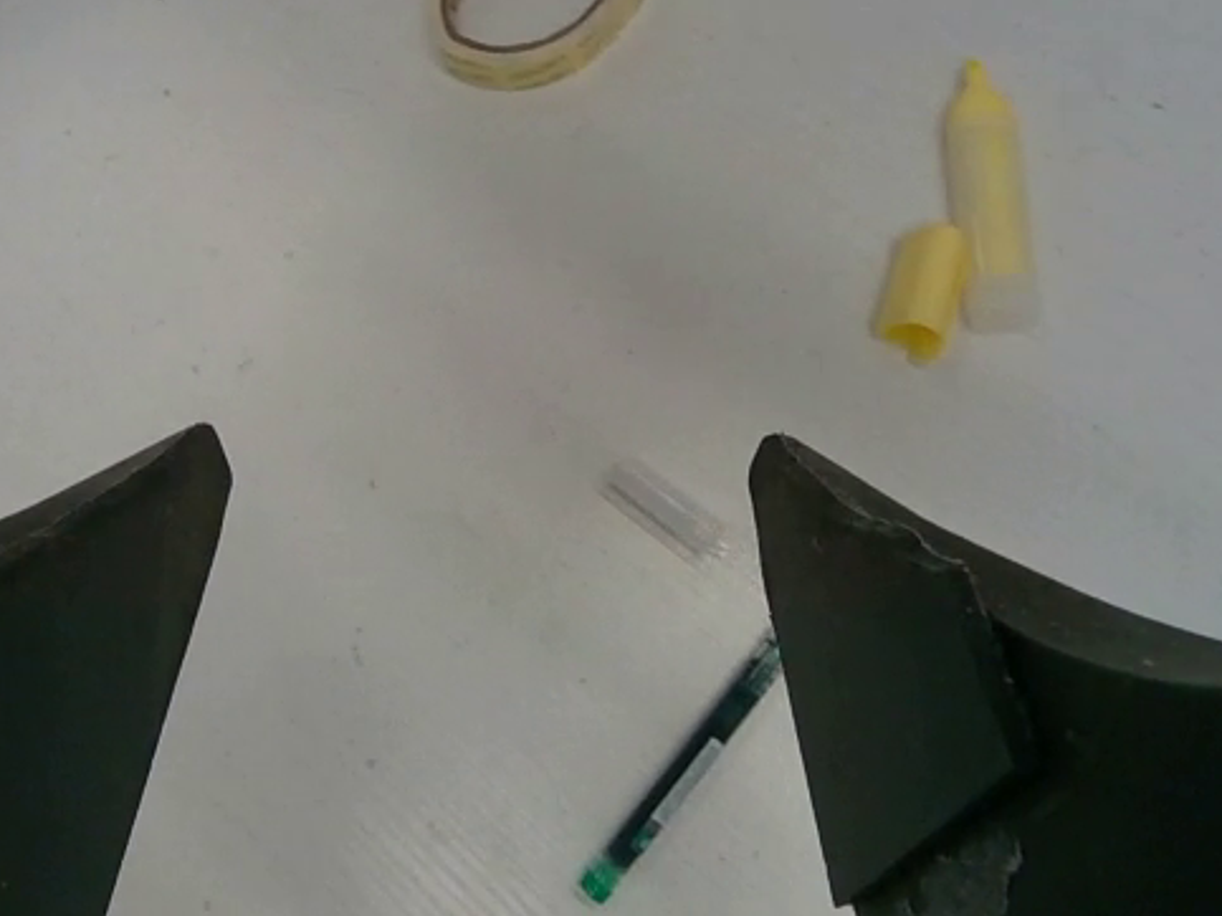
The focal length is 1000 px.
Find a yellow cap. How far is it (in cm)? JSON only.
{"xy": [927, 272], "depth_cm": 32.5}
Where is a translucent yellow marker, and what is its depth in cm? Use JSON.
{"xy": [977, 130], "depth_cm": 34.7}
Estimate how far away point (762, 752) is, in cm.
30.3
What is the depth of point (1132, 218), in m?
0.343
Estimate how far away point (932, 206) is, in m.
0.352
